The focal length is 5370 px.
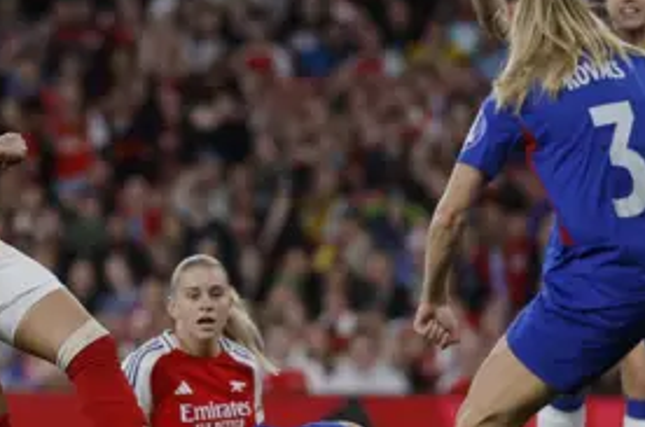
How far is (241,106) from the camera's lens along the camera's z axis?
4374 centimetres

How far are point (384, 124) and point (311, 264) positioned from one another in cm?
211

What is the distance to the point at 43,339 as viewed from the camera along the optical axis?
61.4ft

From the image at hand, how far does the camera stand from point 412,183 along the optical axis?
41.7m

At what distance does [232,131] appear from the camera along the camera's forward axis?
4305cm

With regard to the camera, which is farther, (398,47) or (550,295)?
(398,47)

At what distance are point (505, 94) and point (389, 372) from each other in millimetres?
23045

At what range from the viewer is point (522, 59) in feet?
52.5

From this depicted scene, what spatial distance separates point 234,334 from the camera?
2091 cm

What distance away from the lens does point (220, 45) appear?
45366mm

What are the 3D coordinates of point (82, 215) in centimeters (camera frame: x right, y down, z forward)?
(-185, 2, 4138)

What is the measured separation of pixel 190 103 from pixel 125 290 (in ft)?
14.7

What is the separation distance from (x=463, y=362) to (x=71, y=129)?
229 inches

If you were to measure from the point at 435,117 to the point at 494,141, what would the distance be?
87.8 ft

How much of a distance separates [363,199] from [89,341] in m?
22.8

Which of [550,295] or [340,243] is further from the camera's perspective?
[340,243]

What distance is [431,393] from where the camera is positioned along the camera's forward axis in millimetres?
38554

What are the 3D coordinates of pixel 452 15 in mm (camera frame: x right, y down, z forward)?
(1104, -1691, 45677)

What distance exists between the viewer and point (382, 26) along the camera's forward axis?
151ft

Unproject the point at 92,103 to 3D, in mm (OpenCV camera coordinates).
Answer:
(-1910, -912, 44571)

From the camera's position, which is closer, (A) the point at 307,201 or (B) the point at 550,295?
(B) the point at 550,295
